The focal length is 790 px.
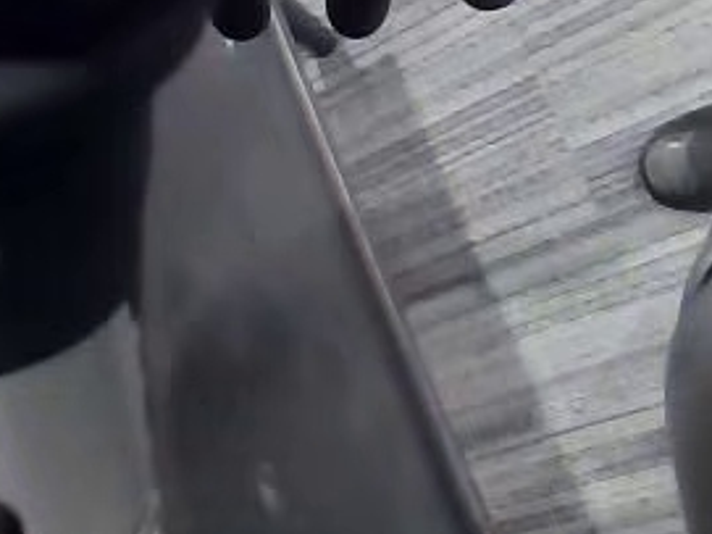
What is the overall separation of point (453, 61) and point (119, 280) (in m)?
0.619

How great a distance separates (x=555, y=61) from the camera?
2.086ft

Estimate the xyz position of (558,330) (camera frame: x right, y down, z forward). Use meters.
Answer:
(0.151, 0.047, 0.640)

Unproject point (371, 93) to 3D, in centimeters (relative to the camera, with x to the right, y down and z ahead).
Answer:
(1.2, -15.0, 68.5)

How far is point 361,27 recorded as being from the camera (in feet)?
0.578

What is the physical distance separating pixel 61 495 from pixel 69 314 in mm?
21

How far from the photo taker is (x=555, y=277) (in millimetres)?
639

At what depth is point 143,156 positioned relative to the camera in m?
0.070

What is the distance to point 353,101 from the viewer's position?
69.1cm

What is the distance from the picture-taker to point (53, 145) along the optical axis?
5.8 centimetres

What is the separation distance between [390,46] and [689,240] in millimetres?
275

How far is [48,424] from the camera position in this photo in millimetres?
74

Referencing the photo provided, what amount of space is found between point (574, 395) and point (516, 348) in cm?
5.3

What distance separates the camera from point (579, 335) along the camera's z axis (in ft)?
2.085

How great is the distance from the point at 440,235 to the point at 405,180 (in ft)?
0.179

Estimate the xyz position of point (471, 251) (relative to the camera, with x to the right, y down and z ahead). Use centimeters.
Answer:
(9.0, -1.4, 65.8)

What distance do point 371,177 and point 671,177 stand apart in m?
0.226

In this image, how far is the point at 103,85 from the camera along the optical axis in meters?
0.058
